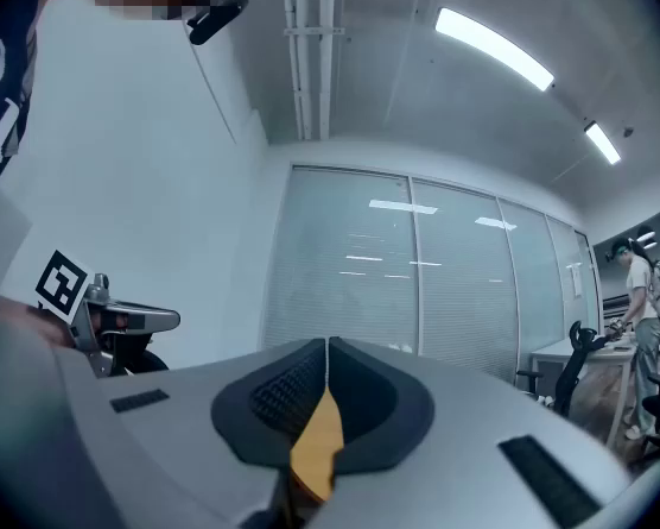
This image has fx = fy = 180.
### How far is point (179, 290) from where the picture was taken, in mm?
Its depth is about 680 mm.

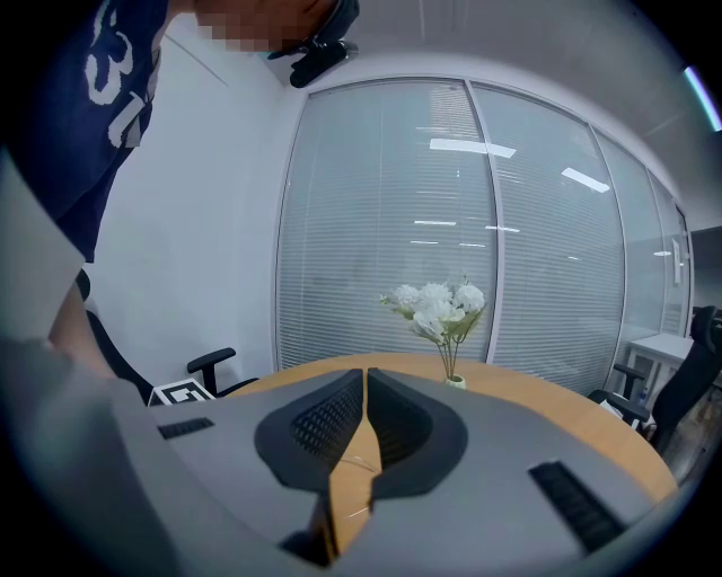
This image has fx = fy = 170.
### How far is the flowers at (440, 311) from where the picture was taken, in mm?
Its depth is about 208 mm.

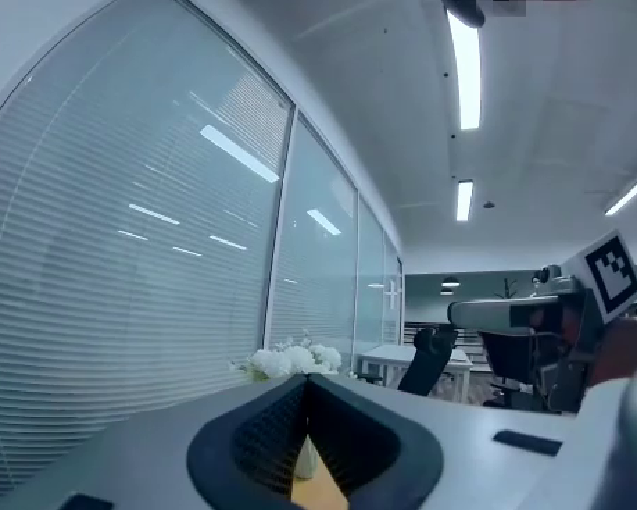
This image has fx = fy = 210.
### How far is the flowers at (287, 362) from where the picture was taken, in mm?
Its depth is about 299 mm.

